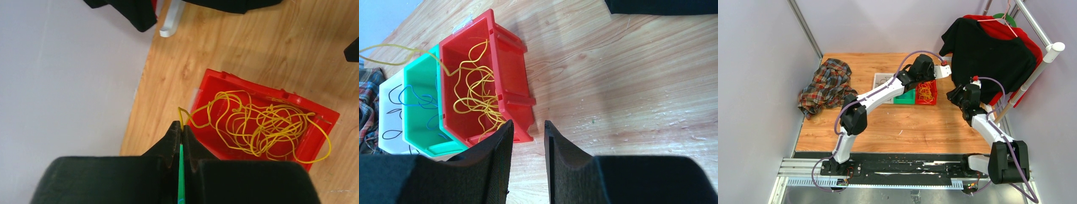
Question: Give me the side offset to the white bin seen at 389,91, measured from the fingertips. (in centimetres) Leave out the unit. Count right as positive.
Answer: -33.5

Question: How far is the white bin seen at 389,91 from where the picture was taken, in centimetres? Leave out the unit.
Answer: 41.4

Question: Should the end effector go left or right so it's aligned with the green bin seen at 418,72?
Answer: left

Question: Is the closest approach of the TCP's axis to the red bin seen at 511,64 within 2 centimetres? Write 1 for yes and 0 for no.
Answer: 0

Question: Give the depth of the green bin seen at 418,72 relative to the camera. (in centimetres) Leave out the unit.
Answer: 35.8

